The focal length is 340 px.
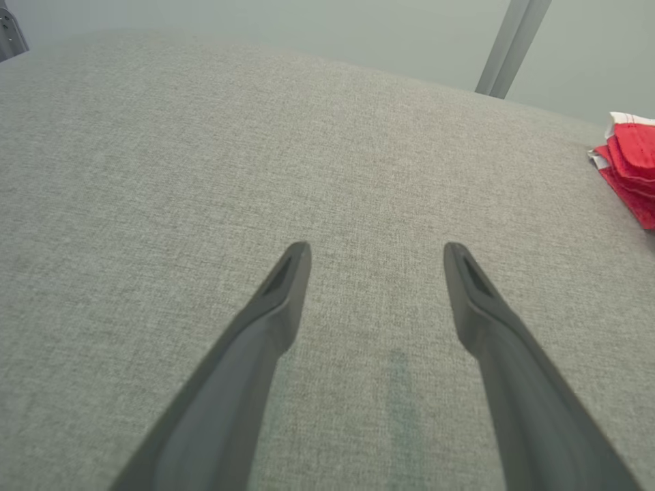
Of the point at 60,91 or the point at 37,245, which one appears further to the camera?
the point at 60,91

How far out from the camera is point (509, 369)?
0.07 meters

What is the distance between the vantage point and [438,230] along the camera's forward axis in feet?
0.59

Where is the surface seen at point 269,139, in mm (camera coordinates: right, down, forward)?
(-36, -67, 218)

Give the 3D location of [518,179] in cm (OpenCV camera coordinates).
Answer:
(13.2, -4.6, 22.1)

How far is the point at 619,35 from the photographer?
519 mm

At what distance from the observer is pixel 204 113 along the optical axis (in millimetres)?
231

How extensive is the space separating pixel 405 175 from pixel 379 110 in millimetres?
86

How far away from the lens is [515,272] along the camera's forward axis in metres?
0.17

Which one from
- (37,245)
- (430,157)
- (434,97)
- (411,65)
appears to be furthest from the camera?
(411,65)

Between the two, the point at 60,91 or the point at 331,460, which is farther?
the point at 60,91

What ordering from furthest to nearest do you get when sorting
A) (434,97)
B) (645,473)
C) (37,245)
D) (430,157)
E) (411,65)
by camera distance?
(411,65) → (434,97) → (430,157) → (37,245) → (645,473)

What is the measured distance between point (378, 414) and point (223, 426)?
0.246 feet

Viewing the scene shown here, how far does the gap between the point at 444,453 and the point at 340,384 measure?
0.144 ft

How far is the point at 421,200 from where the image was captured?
19.5 cm

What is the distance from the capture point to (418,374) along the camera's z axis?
13.1 cm

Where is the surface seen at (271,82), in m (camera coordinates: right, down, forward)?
(-0.045, -0.132, 0.277)

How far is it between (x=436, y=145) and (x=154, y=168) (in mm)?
181

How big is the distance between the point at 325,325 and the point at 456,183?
5.08 inches

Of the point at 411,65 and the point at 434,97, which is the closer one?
the point at 434,97

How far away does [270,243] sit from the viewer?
164 mm

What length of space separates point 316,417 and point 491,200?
15.9 cm

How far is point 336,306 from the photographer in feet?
0.48
